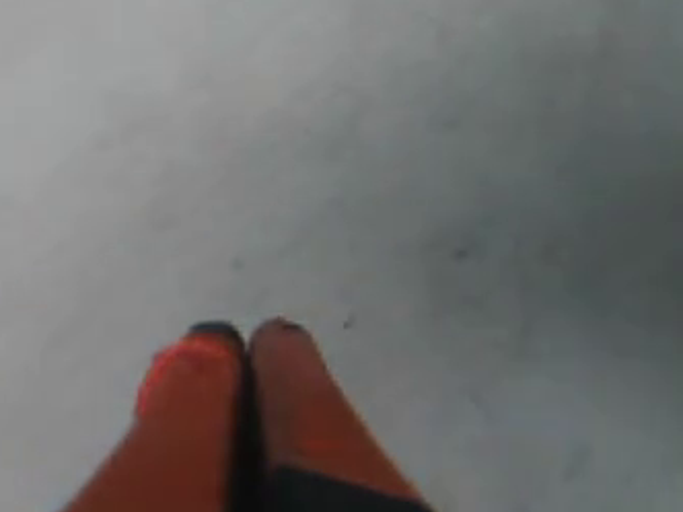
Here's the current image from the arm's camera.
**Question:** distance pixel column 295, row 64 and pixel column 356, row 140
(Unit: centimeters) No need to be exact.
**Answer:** My estimate is 2 centimeters.

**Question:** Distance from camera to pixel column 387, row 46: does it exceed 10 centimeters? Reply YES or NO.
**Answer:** YES

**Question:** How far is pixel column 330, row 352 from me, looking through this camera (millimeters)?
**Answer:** Roughly 204 millimeters from the viewpoint.

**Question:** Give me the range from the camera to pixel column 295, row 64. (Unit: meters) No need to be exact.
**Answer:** Roughly 0.21 meters from the viewpoint.

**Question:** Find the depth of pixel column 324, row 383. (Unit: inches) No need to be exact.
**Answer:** Its depth is about 4 inches.

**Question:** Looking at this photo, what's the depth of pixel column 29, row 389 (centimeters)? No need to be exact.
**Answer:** 19 centimeters from the camera.

